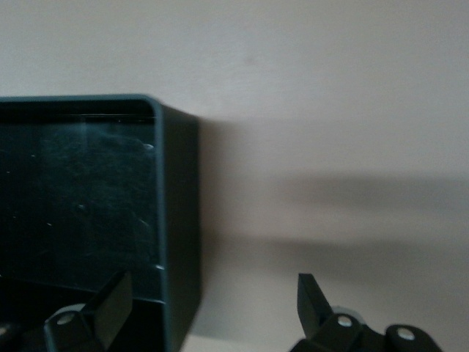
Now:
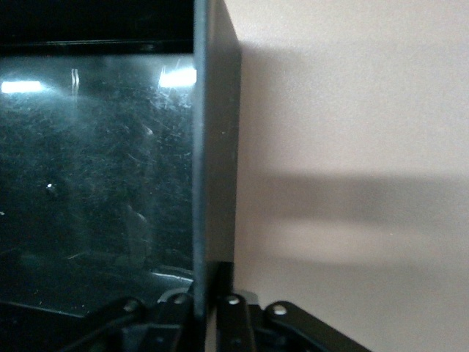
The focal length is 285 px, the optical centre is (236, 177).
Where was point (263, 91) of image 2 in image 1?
[214, 148]
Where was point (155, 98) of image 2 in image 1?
[148, 151]
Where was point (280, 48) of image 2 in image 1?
[223, 122]
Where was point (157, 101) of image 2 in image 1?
[149, 153]
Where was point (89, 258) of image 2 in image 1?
[108, 255]
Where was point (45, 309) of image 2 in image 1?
[80, 290]
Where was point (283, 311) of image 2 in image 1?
on the gripper
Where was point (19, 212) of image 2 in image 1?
[61, 225]
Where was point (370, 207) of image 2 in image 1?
[282, 220]
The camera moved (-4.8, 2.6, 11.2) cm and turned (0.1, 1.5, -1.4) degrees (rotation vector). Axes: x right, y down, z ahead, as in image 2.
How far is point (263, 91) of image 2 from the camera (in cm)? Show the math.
Same point in image 1: (214, 148)
Lens distortion: small
With the camera's turn undone = (214, 148) rotated by (-0.1, -1.5, 1.4) degrees = (207, 148)
Shift in y = 148 - 91 = 57 px
Pixels from centre = 148 - 177 = -29 px
Depth = (focal length * move down - pixels from centre * move ahead) / shift = (285 * 2.6 - (-29) * 11.2) / 57 = (741 - (-324.8)) / 57 = 1065.8 / 57 = 18.7 cm
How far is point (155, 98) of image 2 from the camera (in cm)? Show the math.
Same point in image 1: (148, 151)
Lens distortion: small
With the camera's turn undone = (148, 151) rotated by (-0.1, -1.5, 1.4) degrees = (140, 149)
Shift in y = 149 - 98 = 51 px
Pixels from centre = 149 - 177 = -28 px
Depth = (focal length * move down - pixels from centre * move ahead) / shift = (285 * 2.6 - (-28) * 11.2) / 51 = (741 - (-313.6)) / 51 = 1054.6 / 51 = 20.7 cm
